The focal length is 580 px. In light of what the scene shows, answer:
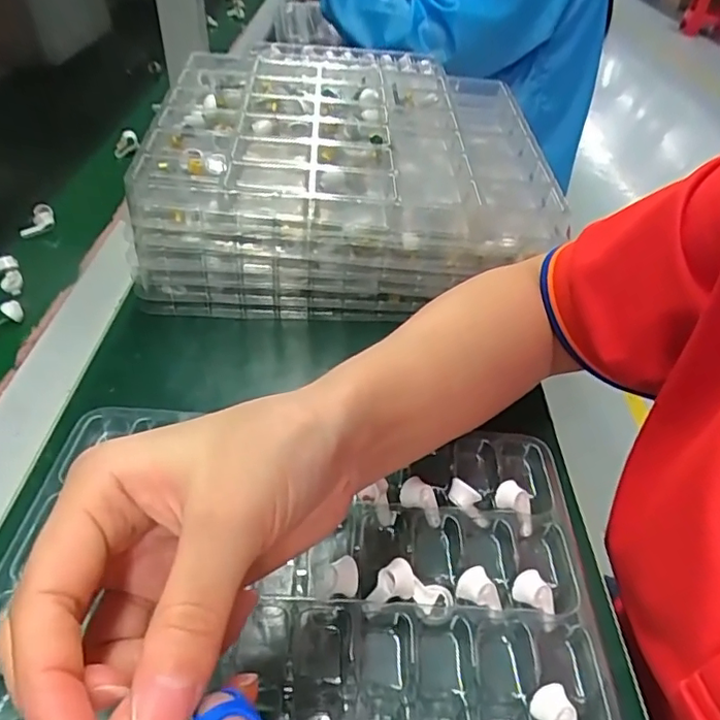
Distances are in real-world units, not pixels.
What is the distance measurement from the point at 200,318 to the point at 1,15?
0.575 metres

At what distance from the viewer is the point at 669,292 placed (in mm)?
267

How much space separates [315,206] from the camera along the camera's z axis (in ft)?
1.251

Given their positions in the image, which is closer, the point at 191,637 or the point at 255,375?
the point at 191,637

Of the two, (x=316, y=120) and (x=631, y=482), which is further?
(x=316, y=120)

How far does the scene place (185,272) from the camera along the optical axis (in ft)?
1.331

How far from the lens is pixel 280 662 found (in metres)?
0.240

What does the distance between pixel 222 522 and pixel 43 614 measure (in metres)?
0.047

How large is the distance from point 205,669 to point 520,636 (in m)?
0.149

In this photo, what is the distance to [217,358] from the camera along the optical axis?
1.308ft

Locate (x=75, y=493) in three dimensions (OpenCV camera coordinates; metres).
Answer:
(-0.080, 0.038, 0.163)

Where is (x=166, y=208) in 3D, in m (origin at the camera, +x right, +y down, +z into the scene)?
(-0.127, -0.099, 0.380)

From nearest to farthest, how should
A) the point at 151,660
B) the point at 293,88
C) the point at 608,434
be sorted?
1. the point at 151,660
2. the point at 293,88
3. the point at 608,434

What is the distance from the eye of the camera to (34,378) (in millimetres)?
363

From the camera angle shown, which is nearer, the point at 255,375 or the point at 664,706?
the point at 664,706

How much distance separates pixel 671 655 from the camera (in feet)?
0.719

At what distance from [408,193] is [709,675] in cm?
33.8

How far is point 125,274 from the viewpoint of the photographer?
404 millimetres

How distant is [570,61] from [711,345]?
88.0 cm

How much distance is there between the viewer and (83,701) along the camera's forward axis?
0.134 meters

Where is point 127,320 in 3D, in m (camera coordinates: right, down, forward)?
(-0.167, -0.028, 0.414)

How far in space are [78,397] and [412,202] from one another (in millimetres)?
259

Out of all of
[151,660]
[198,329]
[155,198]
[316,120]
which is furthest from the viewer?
[316,120]
